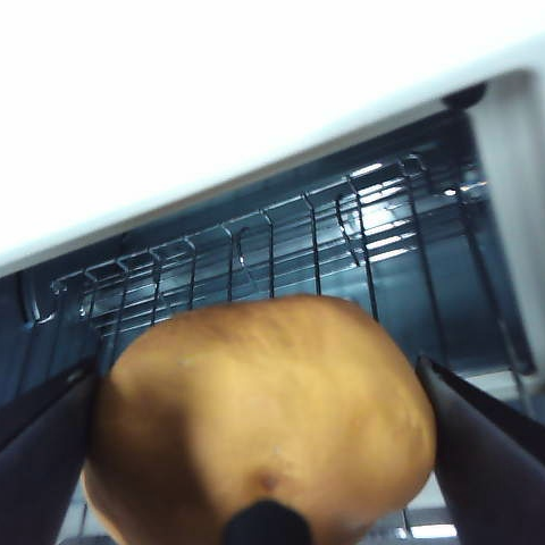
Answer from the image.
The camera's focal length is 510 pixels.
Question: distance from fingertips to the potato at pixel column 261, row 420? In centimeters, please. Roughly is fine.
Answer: It measures 4 centimeters.

